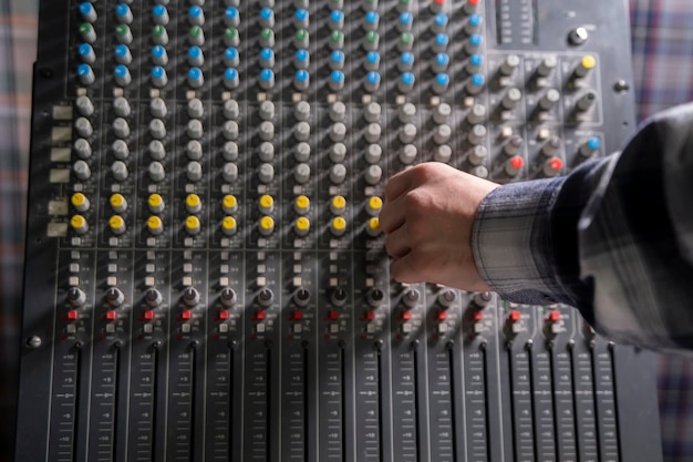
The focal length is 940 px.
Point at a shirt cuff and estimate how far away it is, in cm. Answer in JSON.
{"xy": [518, 242], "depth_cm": 72.4}
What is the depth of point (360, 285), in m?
0.87
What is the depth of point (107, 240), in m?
0.85
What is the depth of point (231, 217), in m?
0.86
